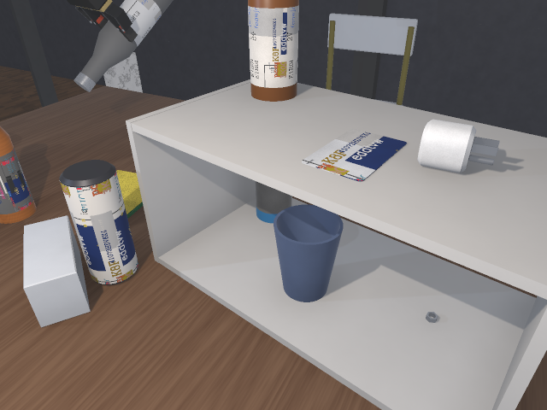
Q1. Can you tell how far the bottle at (115,41) is from the camera? Measure in cm. Leave out the unit.
A1. 70.0

Q2. Can you tell how far the cup at (307,258) is from the camera? Measure in cm. Leave out the unit.
A2. 38.8

Q3. Can you tell how far the card at (355,154) is from the camera? Measure in cm. Leave out the unit.
A3. 33.8

Q4. Can you tell how far the plug at (453,146) is from the camera? Measure in cm. Leave out the unit.
A4. 29.5

Q5. Can you tell how far pixel (218,288) is from the camera? Measure in cm. Leave out the unit.
A5. 44.9

Q6. Can you tell how far pixel (349,180) is from the camera? Measure in cm. Leave out the unit.
A6. 30.3

Q7. Can you tell how far pixel (414,26) is from the camera? Measure in cm. Leave out the unit.
A7. 186.7

